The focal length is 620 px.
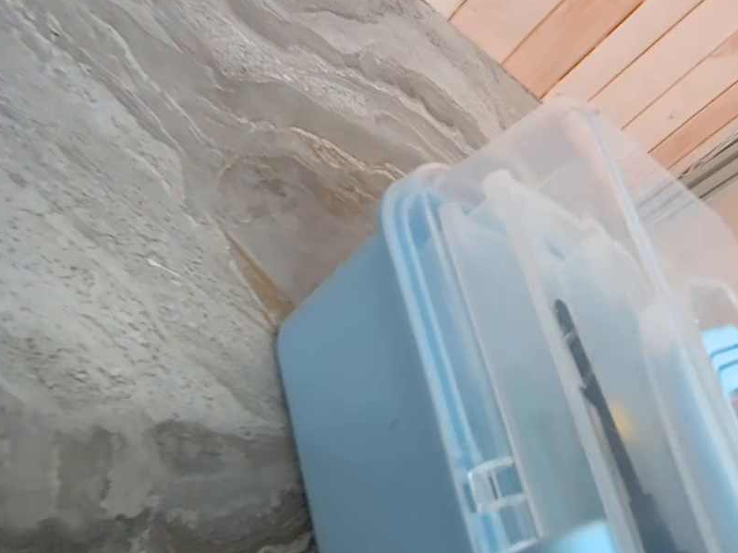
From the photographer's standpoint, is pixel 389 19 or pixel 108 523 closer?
pixel 108 523

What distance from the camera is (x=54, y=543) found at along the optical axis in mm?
158

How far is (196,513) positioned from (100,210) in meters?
0.090

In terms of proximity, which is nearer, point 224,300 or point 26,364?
point 26,364

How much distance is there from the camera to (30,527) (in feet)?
0.516

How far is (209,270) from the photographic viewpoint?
22.6 cm

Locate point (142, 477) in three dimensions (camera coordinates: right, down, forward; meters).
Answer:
(-0.057, 0.050, 0.177)

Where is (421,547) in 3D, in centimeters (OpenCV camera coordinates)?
(1.4, 6.6, 15.7)

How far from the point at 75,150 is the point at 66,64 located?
32 millimetres

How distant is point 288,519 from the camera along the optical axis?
195 mm

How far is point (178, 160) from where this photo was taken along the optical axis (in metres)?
0.244

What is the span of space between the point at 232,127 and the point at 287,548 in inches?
6.08

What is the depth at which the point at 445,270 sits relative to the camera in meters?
0.172

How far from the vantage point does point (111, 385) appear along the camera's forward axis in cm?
18.5

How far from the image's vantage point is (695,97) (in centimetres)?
66.3

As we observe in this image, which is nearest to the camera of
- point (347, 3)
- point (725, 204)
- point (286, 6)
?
point (286, 6)

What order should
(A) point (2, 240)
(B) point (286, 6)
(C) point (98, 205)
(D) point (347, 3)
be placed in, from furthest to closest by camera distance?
1. (D) point (347, 3)
2. (B) point (286, 6)
3. (C) point (98, 205)
4. (A) point (2, 240)

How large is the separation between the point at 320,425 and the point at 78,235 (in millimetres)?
84

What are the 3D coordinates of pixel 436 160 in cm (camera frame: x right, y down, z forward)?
(4.2, -6.2, 37.4)

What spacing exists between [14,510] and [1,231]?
0.070 metres

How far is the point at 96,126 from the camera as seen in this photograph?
22.8 centimetres

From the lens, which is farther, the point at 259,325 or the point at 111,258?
the point at 259,325

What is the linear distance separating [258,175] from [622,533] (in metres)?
0.195
